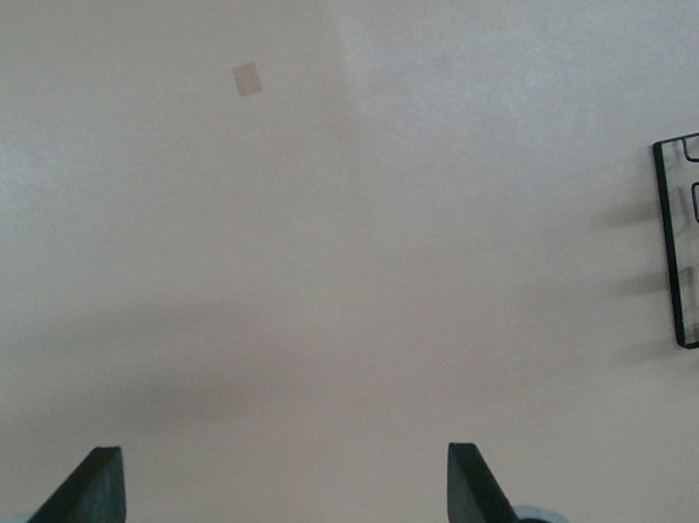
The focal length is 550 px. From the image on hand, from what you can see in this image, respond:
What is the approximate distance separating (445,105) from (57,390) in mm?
509

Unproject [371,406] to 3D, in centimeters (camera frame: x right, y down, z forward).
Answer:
(2.3, 15.7, 60.0)

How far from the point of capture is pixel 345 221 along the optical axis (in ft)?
1.868

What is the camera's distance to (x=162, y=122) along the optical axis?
54.3cm

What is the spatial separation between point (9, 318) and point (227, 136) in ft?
0.991

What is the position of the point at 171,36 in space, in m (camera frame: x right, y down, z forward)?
(-0.177, -0.225, 0.531)

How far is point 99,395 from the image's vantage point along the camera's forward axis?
579 mm

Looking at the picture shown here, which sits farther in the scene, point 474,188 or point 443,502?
point 443,502

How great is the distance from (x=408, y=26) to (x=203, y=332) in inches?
14.94

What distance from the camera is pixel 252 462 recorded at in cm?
60.1

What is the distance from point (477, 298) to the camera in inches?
23.25

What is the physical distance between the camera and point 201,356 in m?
0.580

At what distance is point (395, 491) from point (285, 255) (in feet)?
0.953

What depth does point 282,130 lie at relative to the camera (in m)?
0.552

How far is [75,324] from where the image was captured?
1.860 ft

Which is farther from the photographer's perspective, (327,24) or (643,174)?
(643,174)

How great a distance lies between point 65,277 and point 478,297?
1.430ft

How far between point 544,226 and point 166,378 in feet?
1.416

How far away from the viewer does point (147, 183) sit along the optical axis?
0.551m

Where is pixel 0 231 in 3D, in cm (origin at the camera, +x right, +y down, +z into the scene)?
(-36.2, -3.1, 54.8)
